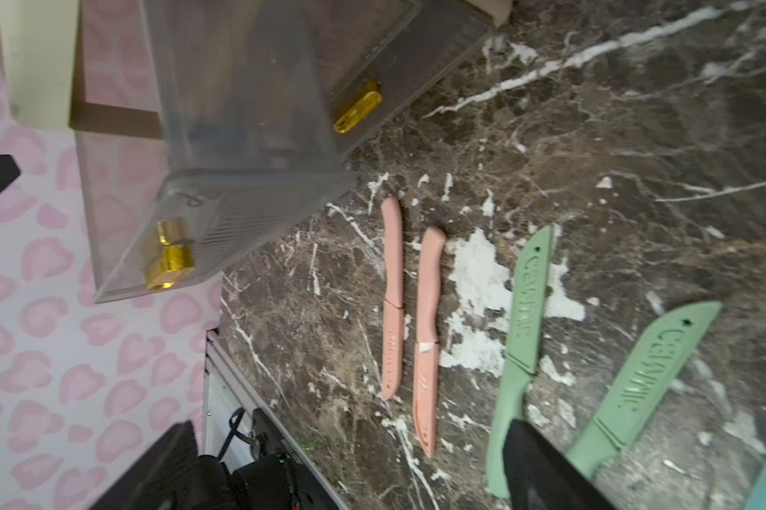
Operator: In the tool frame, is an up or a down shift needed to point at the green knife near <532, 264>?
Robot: down
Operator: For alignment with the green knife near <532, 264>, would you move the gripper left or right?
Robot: right
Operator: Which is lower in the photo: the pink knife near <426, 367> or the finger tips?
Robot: the finger tips
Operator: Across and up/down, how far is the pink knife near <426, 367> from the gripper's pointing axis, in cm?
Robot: 6.1 to the right / 14.3 down
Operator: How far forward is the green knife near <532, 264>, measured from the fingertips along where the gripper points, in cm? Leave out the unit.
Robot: 14.5
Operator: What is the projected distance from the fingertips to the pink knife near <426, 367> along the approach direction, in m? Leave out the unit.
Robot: 0.167
